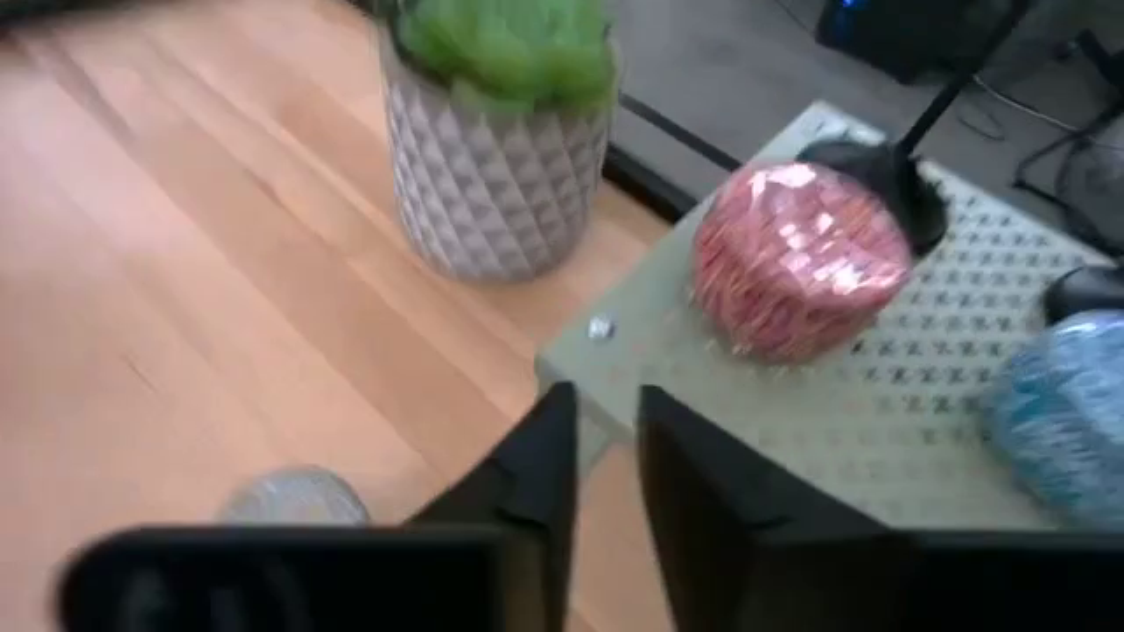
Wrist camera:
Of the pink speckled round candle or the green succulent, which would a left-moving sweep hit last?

The green succulent

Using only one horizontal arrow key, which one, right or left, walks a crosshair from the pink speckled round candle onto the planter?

Left

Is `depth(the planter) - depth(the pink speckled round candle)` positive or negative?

Positive

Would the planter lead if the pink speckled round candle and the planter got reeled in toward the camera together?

No

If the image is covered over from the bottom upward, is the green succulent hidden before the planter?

No

